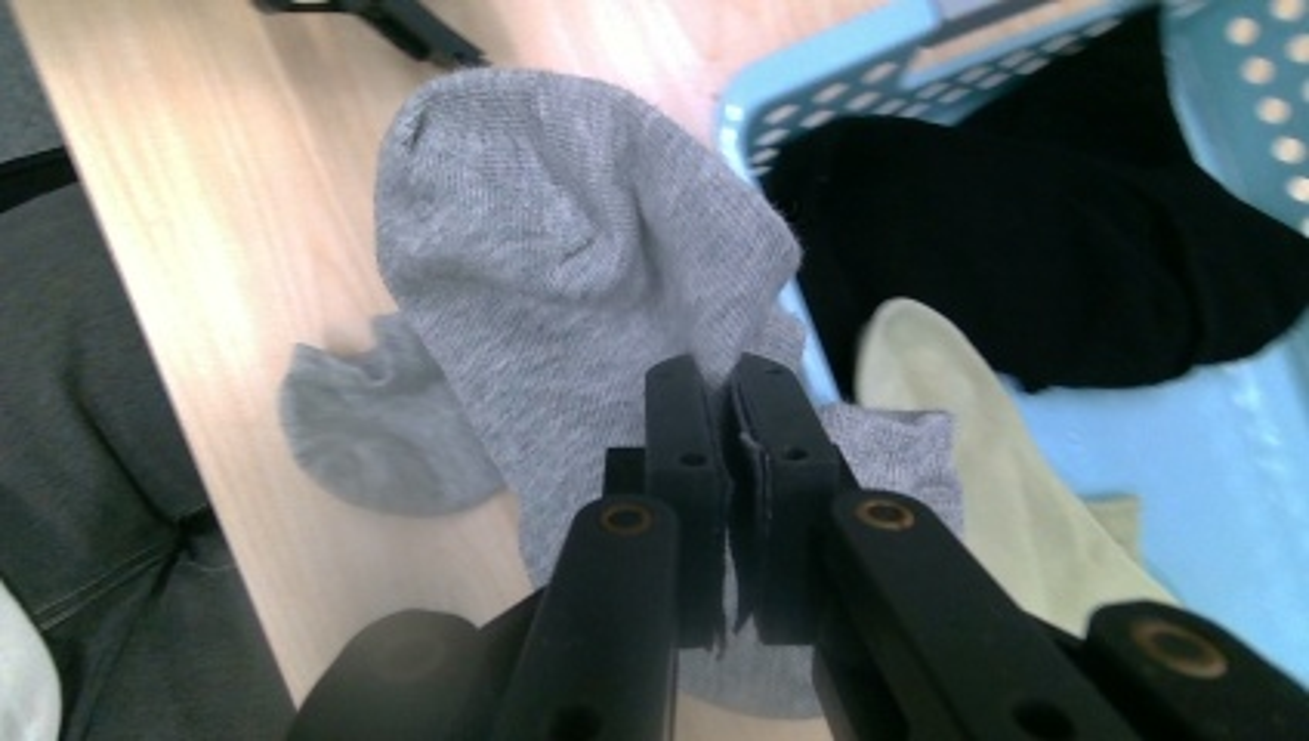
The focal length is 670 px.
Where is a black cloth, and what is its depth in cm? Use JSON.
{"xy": [1038, 217], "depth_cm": 24.0}
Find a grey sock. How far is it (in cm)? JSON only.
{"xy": [387, 449], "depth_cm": 24.0}
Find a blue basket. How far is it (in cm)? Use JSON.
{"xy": [1193, 443], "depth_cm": 25.6}
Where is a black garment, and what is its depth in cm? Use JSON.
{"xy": [121, 575], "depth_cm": 35.2}
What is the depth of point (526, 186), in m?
0.134
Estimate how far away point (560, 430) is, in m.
0.149
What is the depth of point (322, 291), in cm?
25.2
